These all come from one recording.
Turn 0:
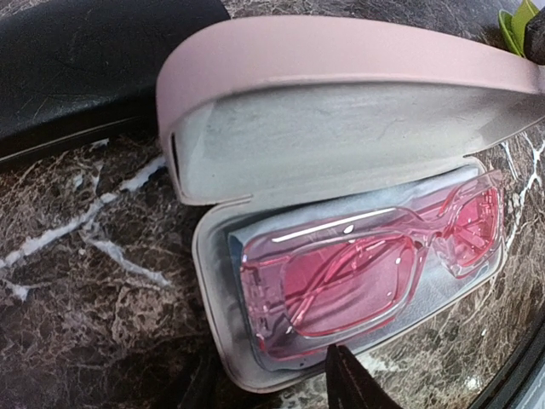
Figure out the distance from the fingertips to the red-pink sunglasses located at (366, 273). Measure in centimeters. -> 4.5 cm
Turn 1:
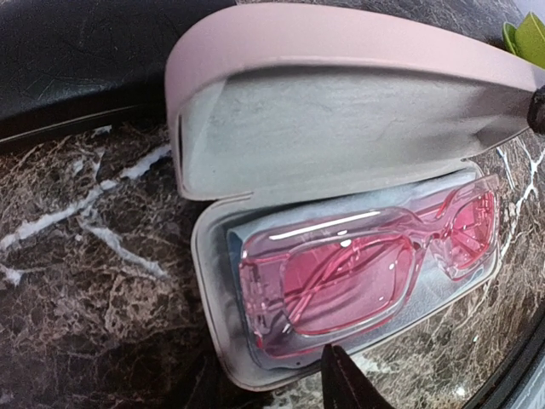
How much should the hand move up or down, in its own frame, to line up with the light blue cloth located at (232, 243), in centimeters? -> 3.9 cm up
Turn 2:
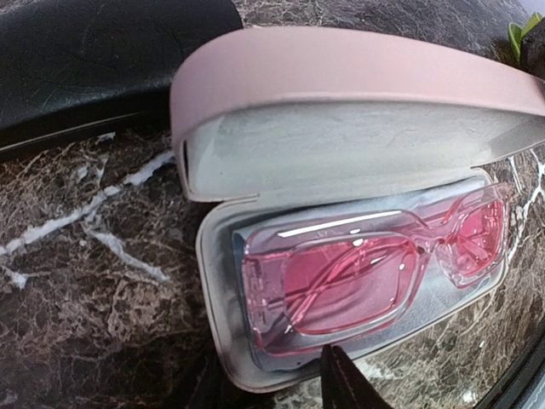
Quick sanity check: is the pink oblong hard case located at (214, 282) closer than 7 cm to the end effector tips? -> yes
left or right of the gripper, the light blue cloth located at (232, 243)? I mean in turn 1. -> left
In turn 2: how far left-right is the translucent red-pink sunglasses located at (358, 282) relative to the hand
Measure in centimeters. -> 3.0 cm right
